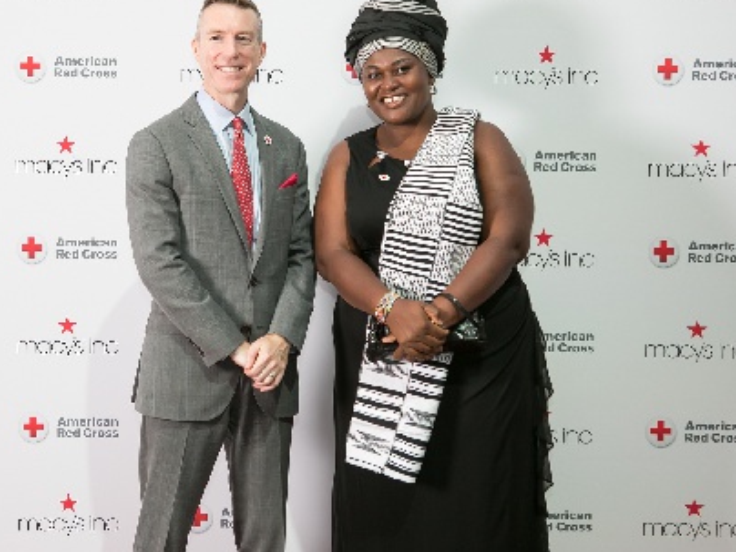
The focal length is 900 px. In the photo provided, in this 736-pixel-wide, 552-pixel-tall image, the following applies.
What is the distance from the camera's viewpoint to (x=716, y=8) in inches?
114

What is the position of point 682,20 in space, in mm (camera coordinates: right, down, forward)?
(1003, -815, 2888)

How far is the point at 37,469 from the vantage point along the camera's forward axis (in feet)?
9.56

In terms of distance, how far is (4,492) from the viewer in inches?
115

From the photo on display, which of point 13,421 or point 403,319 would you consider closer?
point 403,319

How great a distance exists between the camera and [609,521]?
3006mm

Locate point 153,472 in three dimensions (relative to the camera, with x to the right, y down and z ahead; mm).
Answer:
(-524, 481, 2194)

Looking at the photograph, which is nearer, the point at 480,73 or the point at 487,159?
the point at 487,159

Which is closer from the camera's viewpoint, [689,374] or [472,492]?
[472,492]

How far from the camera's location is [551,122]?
2892mm

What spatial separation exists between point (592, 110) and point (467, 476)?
4.26ft

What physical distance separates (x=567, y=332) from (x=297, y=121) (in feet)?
3.65

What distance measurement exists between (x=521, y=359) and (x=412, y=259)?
404 mm

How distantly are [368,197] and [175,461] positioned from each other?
806 mm

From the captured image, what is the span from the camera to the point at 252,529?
2285 millimetres

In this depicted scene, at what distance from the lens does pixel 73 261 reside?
287 centimetres

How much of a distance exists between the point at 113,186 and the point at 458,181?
122 centimetres

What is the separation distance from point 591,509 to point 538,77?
56.0 inches

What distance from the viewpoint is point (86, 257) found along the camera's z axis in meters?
2.87

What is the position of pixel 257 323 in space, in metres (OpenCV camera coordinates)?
(-0.27, 0.12, 2.20)

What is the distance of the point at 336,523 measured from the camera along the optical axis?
2.43 m
